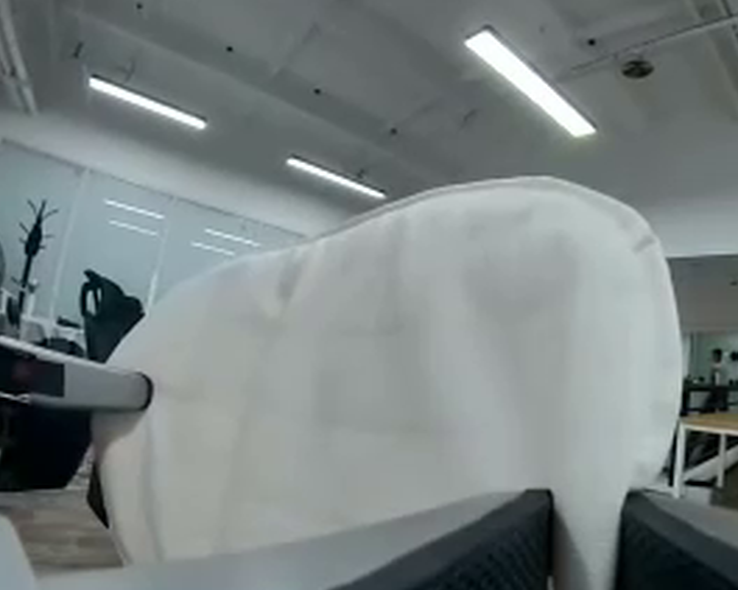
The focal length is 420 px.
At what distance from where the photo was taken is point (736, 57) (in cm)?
145.9

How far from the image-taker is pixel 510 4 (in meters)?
1.939

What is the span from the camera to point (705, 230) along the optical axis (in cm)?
198.1

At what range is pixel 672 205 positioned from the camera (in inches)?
87.12

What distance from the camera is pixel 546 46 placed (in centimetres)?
212.0

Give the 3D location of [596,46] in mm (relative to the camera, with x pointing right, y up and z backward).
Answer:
(1147, 1461, -1948)

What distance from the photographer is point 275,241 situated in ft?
15.695

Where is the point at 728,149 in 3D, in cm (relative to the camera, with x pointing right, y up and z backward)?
(214.6, 98.3, -189.5)

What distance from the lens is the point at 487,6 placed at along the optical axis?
6.623 feet

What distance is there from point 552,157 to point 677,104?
3.897ft

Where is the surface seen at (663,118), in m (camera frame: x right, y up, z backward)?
(1.880, 1.267, -2.249)

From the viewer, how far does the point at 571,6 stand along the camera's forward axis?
178.3 cm

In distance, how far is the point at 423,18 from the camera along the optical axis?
2.270 metres
